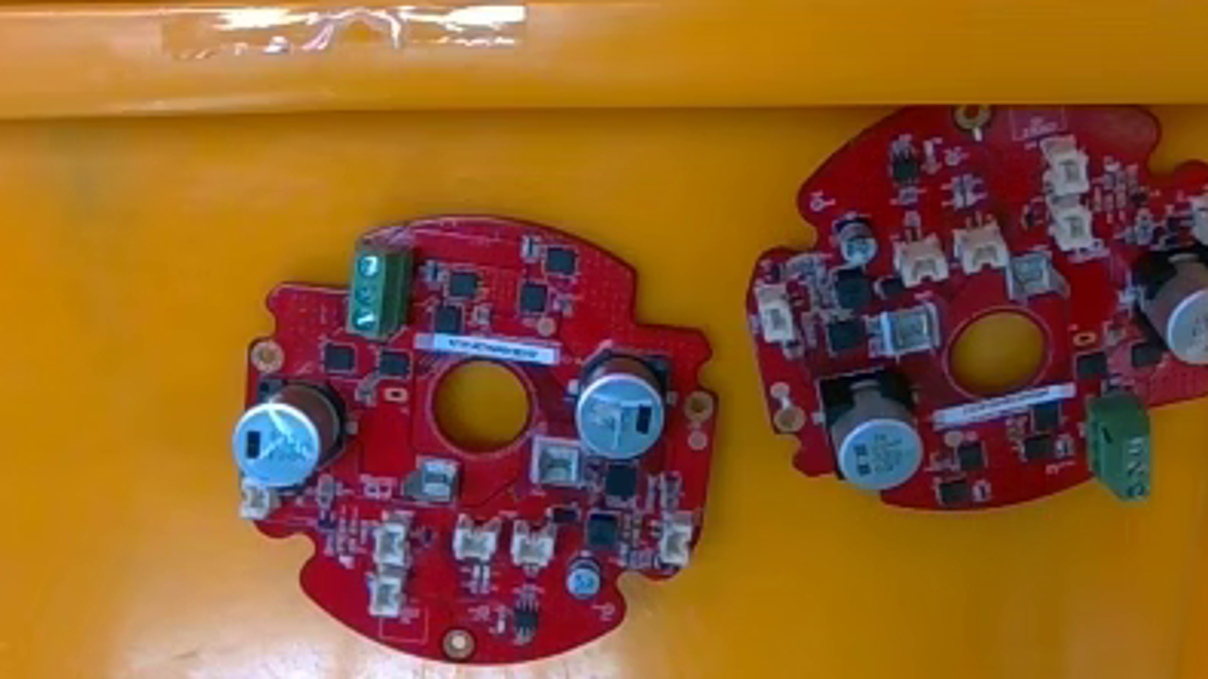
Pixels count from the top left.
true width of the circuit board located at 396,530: 8.7cm
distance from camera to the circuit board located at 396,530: 23.6cm
